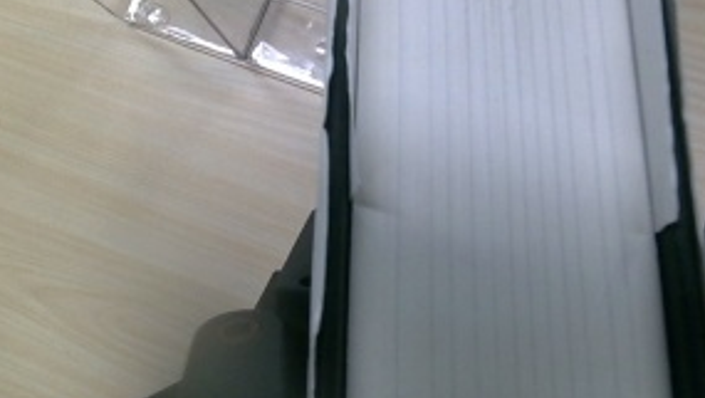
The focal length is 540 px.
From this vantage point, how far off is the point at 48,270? approximately 31.8 centimetres
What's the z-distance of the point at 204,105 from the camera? approximately 31.4 centimetres
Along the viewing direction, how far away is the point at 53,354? approximately 31.4 centimetres
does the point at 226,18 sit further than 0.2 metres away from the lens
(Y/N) Y
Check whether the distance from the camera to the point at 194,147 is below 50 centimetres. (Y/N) Y
